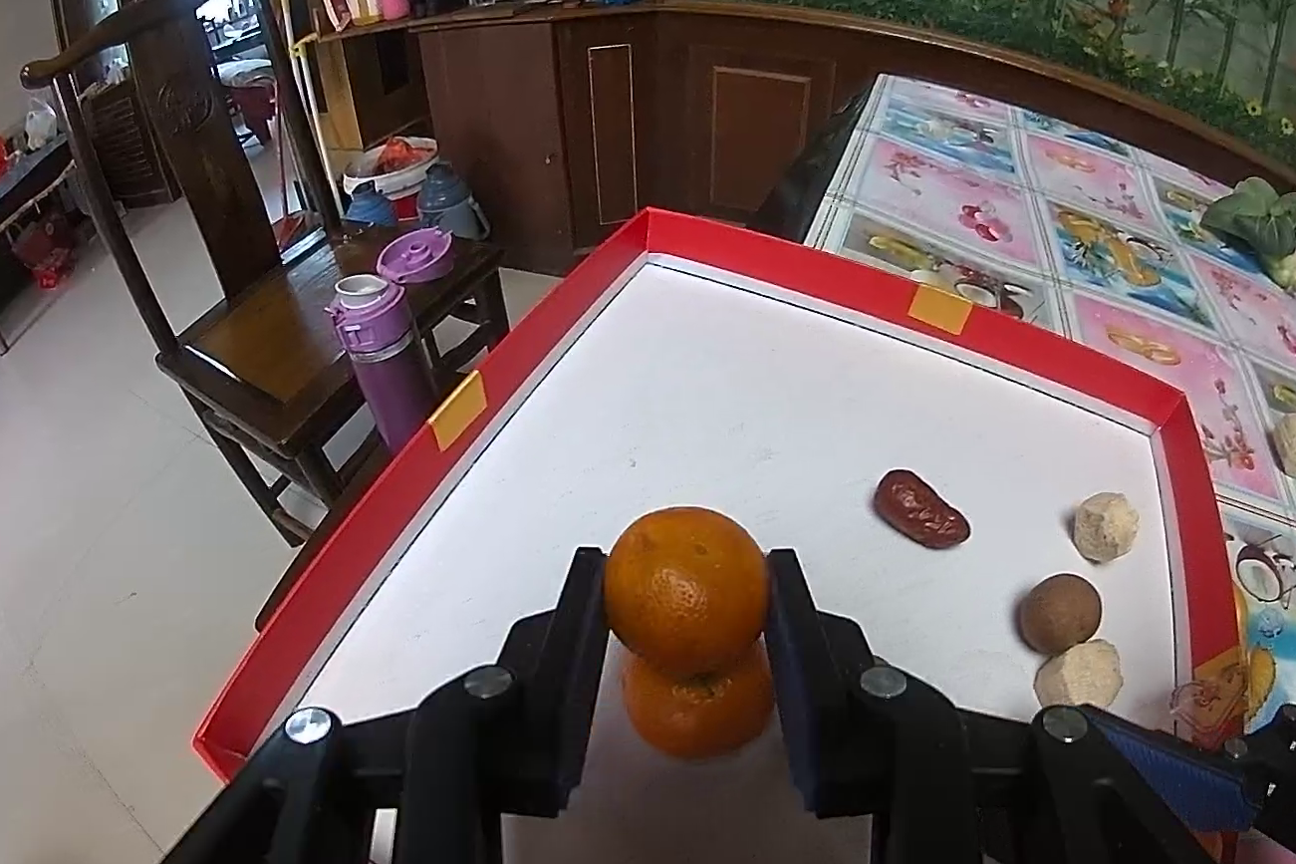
quick one: does the beige chunk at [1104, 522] move right or left to get to the red-rimmed white tray at [755, 378]? -> left
vertically in the picture, does the orange at [683, 576] go down or up to reach the red-rimmed white tray at [755, 378]? -> up
Which horizontal direction does the orange at [683, 576] take toward the beige chunk in this image, right or left? -> right
in this photo, which way does the beige chunk have to slide to end up at the red date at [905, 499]: right or left? -> left
Would the orange at [683, 576] be too wide for fingers opened to 2 cm? -> Yes
does moving the orange at [683, 576] to the beige chunk mean bringing it closer to the camera or farther from the camera? -> farther
Does the red-rimmed white tray at [755, 378] need to move down or up in the image so that it reaches the beige chunk? -> down
The red date is fixed in place. Closer to the camera or farther from it: which way does the orange at [683, 576] have to go to reach it? -> farther
